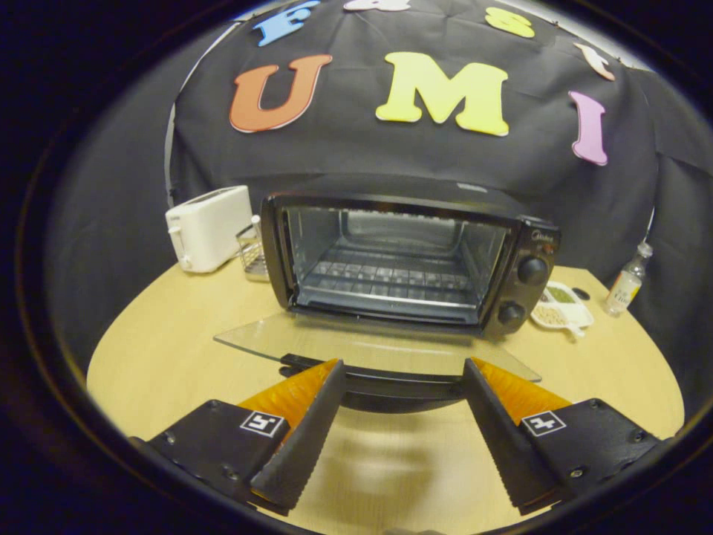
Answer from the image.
Q: How distant is the toaster oven at (x=407, y=257) from the surface at (x=490, y=277)? (Unit: m) Digits only.
A: 0.194
Q: the camera and the surface at (x=442, y=99) more than 0.2 metres apart? Yes or no?
A: Yes
Q: Figure out whether the toaster oven at (x=407, y=257) or the surface at (x=304, y=110) is nearer the camera.
A: toaster oven at (x=407, y=257)
Q: distance from camera to the surface at (x=490, y=277)? (Unit: m) Digits only.
A: 0.248
Q: the depth at the surface at (x=327, y=110)? (Unit: m) Digits only.
A: 0.503
Q: If you stretched a string from the surface at (x=327, y=110) straight to the surface at (x=252, y=300), how long would it be? (Unit: m) Digits only.
A: 0.559
